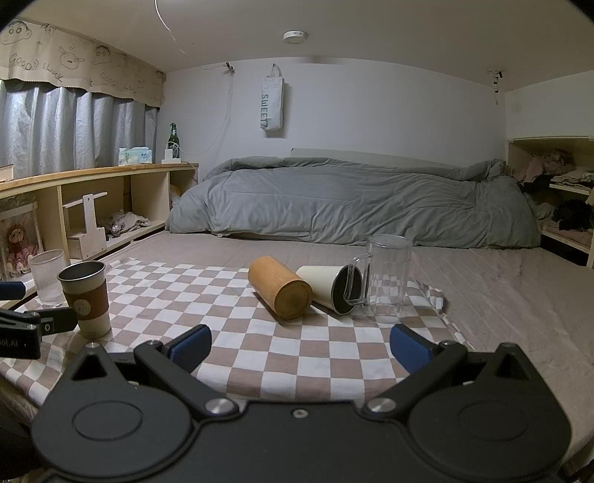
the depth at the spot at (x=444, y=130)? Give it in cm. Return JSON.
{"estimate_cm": 136.7}
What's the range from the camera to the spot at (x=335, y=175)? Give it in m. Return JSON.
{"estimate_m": 1.319}
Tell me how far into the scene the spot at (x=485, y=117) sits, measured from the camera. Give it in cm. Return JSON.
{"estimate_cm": 130.5}
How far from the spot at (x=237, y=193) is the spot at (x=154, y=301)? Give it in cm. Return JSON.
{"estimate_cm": 83.6}
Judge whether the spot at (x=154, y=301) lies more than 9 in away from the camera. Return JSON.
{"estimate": true}
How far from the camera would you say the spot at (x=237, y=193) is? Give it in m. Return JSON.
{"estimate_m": 1.202}
